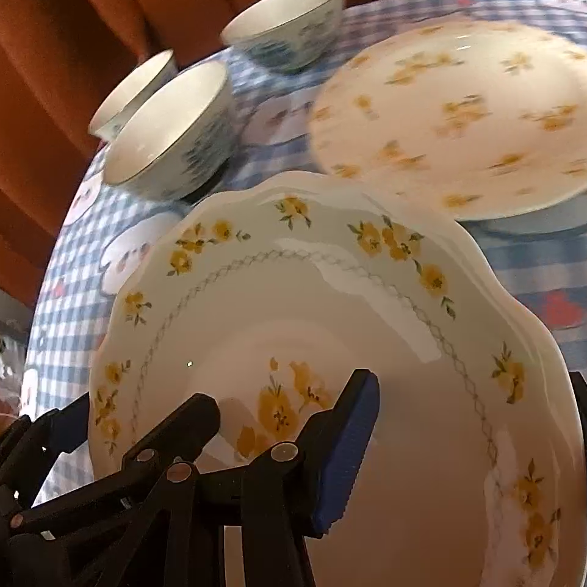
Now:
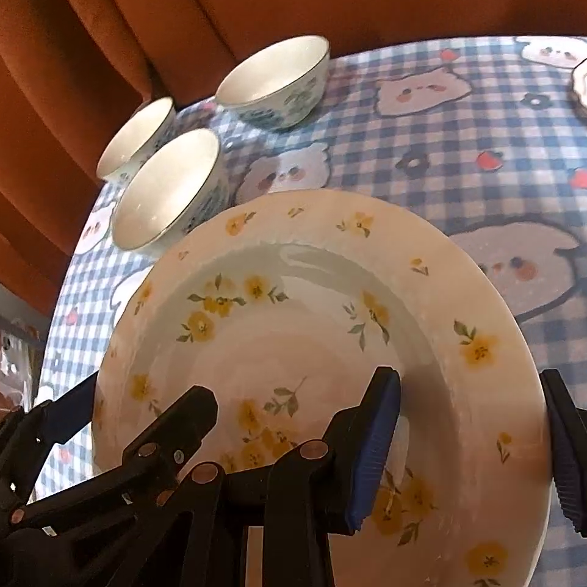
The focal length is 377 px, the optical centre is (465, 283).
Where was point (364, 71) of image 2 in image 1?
[377, 17]
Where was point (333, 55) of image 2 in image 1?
[342, 6]
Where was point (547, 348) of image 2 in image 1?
out of view
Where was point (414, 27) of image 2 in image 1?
out of view
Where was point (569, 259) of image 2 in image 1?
out of view
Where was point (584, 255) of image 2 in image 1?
out of view
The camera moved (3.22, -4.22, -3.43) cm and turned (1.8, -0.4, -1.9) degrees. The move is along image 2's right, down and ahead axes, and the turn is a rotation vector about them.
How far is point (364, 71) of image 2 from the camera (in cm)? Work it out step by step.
Match in image 1: (377, 17)
Lens distortion: too large to triangulate
Depth ≈ 38.7 cm
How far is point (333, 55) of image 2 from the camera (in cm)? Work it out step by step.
Match in image 1: (342, 6)
Lens distortion: too large to triangulate
Depth ≈ 40.2 cm
